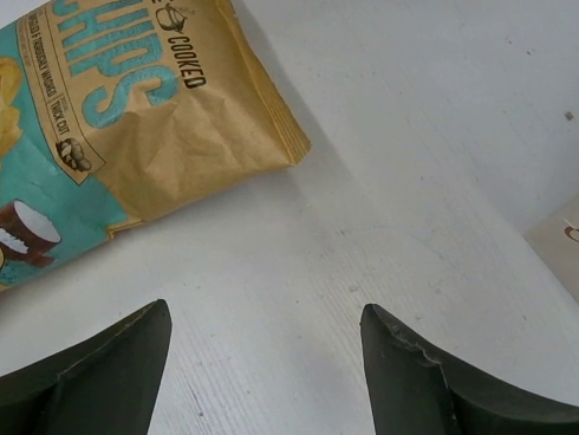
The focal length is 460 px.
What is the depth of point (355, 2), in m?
0.35
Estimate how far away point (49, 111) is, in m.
0.26
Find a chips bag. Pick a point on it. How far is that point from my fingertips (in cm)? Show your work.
Where the fingertips would meet: pixel (264, 315), depth ≈ 14.9 cm
Chips bag: pixel (122, 103), depth ≈ 24.8 cm
Forward = object depth - fingertip depth = 24.8 - 14.9 = 9.9 cm
Right of the fingertips ≈ -8.1 cm
Down from the fingertips ≈ -10.3 cm
Straight-line distance = √(forward² + right² + down²) = √(9.9² + (-8.1)² + (-10.3)²) = 16.4 cm
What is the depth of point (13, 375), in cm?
8.6
